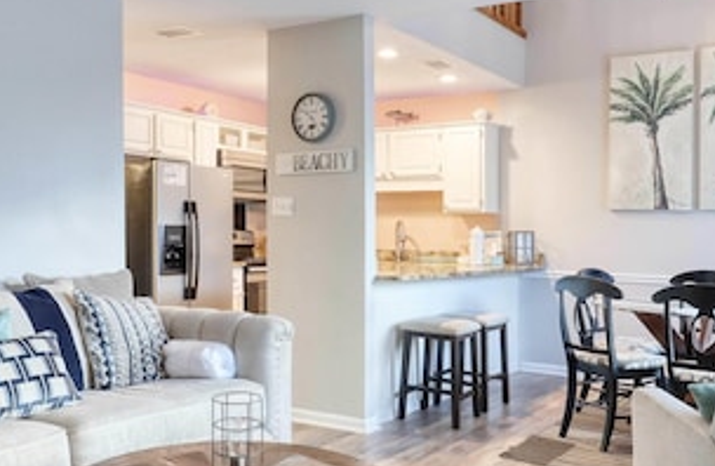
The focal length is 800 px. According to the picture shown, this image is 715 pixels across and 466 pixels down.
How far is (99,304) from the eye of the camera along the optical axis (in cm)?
333

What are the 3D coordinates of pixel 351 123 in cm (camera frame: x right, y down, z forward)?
(-5, -64, 486)

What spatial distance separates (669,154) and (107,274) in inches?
176

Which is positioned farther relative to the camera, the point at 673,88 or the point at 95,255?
the point at 673,88

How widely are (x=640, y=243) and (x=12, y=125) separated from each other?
4.84 metres

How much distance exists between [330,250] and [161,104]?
2.58 meters

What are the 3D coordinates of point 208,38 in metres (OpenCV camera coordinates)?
(-1.00, -1.27, 5.33)

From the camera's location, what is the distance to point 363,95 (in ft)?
15.9

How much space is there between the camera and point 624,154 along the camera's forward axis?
656 centimetres

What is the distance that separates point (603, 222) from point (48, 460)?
17.3 ft

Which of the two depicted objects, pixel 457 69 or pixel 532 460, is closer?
pixel 532 460

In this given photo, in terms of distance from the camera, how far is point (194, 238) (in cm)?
581

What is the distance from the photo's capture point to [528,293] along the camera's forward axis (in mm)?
6950

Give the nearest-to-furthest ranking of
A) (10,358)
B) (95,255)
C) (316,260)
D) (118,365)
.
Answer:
(10,358)
(118,365)
(95,255)
(316,260)

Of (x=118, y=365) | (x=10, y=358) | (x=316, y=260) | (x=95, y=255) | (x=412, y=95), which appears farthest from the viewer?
(x=412, y=95)

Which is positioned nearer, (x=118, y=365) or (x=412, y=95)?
(x=118, y=365)

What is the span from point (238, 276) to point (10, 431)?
14.6 feet

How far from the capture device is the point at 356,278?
4766mm

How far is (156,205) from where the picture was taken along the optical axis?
18.2 ft

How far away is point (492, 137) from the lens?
6988 millimetres

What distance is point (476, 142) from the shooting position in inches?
270

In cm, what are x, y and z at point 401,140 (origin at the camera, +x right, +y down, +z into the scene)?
(36, -81, 728)

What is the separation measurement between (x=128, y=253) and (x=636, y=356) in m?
3.39
